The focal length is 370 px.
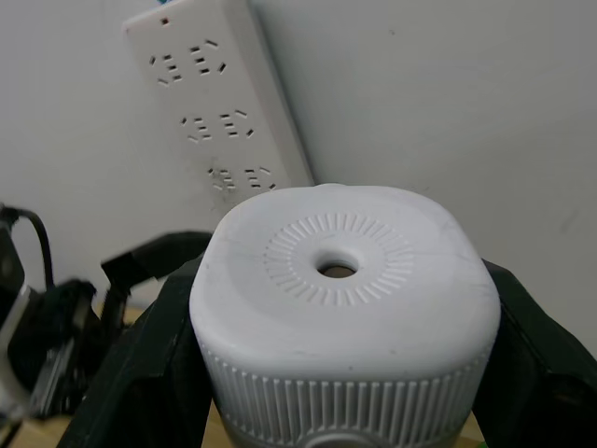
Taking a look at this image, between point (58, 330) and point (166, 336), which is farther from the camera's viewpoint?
point (58, 330)

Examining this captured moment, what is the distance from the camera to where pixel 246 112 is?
219 mm

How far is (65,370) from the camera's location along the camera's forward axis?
147 mm

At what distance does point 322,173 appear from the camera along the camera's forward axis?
264 millimetres

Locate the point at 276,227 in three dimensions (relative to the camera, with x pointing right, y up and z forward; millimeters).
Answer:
(-5, -1, 80)

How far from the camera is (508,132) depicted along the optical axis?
0.194 meters

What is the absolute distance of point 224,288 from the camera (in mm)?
64

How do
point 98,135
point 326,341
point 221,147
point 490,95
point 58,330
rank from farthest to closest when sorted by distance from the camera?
point 98,135
point 221,147
point 490,95
point 58,330
point 326,341

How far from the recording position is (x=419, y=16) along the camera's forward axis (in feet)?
0.586

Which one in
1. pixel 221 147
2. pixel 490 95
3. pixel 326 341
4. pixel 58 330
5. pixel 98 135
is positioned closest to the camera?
pixel 326 341

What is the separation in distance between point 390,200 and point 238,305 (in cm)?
4.4

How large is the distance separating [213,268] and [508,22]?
0.180 m

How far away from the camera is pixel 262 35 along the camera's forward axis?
20.5 centimetres

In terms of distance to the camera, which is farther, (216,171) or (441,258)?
(216,171)

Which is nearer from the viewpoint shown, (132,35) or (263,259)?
(263,259)

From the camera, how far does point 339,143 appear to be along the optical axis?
0.243 metres

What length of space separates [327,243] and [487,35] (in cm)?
15.7

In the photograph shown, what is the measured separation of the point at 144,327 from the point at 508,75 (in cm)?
19.6

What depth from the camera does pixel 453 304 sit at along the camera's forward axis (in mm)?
61

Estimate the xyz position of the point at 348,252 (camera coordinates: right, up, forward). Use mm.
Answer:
(10, -6, 76)

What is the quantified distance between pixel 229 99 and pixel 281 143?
0.040 m

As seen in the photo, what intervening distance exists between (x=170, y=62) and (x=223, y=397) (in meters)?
0.209

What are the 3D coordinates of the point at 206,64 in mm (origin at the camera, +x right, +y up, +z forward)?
(-53, 91, 209)
